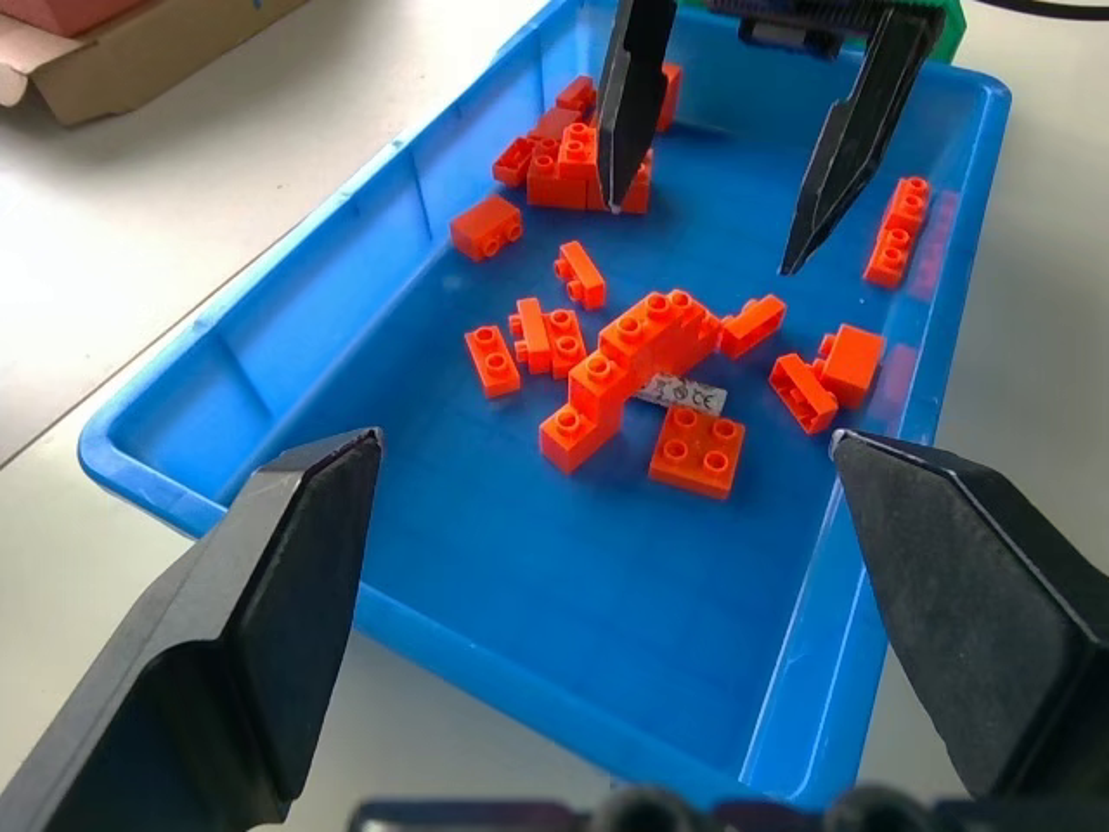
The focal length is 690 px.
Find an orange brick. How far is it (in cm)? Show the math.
Location: (699, 446)
Opposite edges: (657, 440), (737, 463)
Size in the image = √((737 − 657)² + (463 − 440)²) = 83 px
True size ≈ 3.0 cm
Depth = focal length × true size ÷ size in the image = 690 × 3.0 ÷ 83 = 24.9 cm
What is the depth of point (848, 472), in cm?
10.3
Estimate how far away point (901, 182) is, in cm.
33.2
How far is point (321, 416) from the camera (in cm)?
27.6
